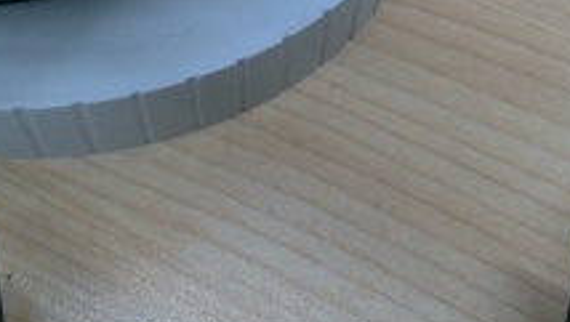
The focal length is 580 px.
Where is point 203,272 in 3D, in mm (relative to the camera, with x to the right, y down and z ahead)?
(-14, 19, 98)

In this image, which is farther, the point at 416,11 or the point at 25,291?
the point at 416,11

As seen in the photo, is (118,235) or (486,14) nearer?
(118,235)

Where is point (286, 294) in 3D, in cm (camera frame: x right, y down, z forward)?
(0.0, 2.3, 9.8)

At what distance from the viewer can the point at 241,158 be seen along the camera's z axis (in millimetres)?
111

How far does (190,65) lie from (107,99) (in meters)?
0.017

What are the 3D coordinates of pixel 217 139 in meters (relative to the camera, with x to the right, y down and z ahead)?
(-0.014, -0.004, 0.113)

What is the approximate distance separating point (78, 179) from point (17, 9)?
0.037 metres

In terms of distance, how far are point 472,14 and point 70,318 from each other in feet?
0.347

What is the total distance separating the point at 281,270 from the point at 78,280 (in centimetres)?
3.5

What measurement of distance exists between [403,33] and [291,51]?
0.031 m

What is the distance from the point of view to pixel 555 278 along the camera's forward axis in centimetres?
10.3

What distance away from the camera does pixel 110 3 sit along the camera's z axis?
0.115m

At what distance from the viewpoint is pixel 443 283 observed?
0.331ft

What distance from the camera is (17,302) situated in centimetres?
9.3

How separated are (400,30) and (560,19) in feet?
0.118

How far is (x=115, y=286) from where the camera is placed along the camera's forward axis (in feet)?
0.314

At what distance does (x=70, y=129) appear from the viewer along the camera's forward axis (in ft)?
0.337

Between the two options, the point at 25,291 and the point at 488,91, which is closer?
the point at 25,291

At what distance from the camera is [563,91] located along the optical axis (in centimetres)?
12.5

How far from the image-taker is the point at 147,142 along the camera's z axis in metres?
0.111
